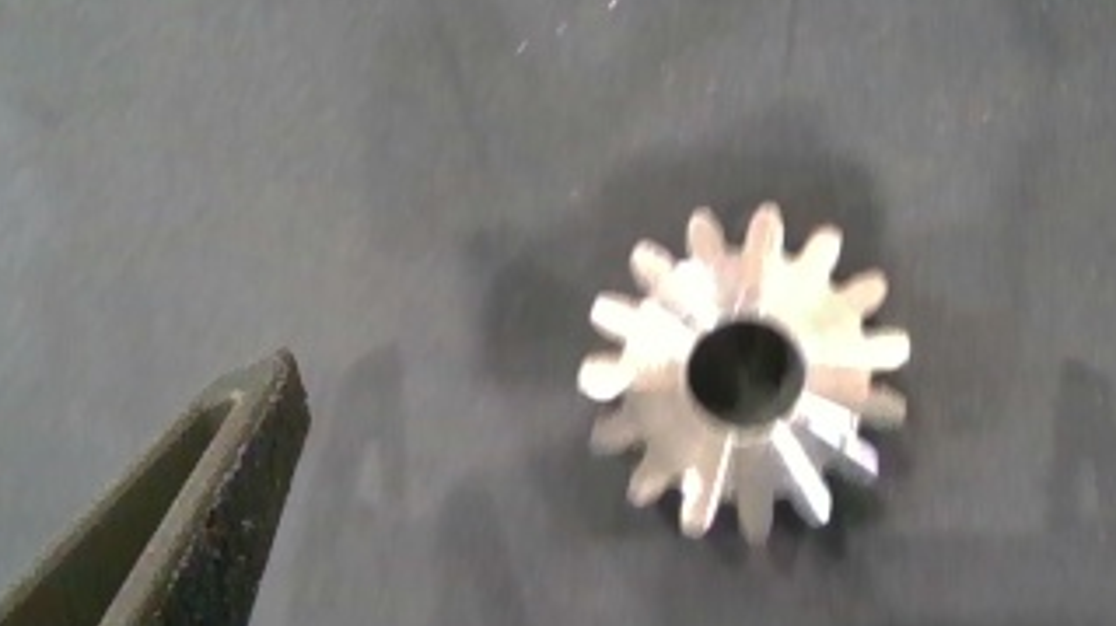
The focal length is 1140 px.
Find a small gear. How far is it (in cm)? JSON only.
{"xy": [750, 368], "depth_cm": 15.4}
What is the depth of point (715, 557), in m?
0.175
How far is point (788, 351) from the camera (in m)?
0.150
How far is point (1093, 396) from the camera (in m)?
0.171
